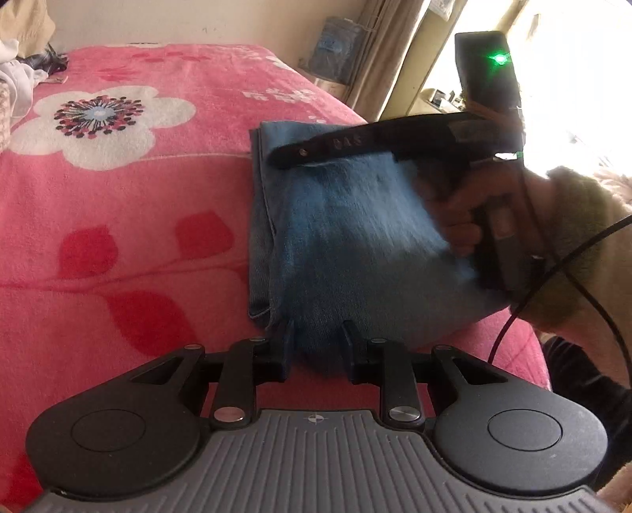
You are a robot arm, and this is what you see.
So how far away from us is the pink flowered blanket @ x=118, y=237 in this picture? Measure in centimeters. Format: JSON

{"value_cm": 16.3}

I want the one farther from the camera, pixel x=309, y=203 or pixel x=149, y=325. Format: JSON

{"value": "pixel x=309, y=203"}

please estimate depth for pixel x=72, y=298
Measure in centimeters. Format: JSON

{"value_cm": 12.1}

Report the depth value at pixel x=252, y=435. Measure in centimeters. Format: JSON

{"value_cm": 5.2}

